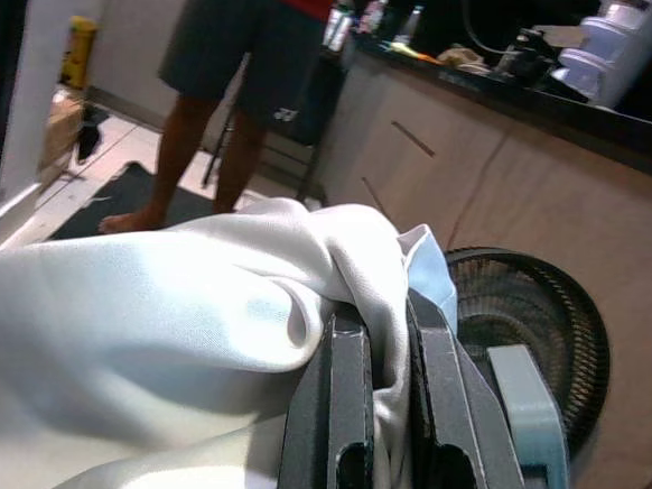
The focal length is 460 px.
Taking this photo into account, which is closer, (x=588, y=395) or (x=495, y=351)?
(x=495, y=351)

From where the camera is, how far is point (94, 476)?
0.077 meters

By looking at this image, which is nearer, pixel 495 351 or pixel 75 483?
pixel 75 483

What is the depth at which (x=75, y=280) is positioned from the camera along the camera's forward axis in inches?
3.41

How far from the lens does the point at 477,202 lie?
104.9 cm

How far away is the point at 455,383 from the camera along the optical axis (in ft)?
0.241

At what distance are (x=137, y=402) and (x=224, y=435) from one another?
0.74 inches

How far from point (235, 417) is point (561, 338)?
530 millimetres

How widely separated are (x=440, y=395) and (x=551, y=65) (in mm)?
1144

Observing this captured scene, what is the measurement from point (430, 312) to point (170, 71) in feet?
3.844

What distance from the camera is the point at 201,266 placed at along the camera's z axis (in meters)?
0.095

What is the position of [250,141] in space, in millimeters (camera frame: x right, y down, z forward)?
(-207, -281, 1255)

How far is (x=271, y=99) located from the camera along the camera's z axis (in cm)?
115.8

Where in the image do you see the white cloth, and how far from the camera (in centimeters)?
[163,329], 8.5 centimeters

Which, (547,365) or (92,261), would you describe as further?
(547,365)

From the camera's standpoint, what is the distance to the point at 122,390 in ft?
0.282

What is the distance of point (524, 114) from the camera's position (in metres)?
1.002

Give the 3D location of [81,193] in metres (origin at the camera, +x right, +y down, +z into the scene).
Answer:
(-0.702, -0.146, 1.302)
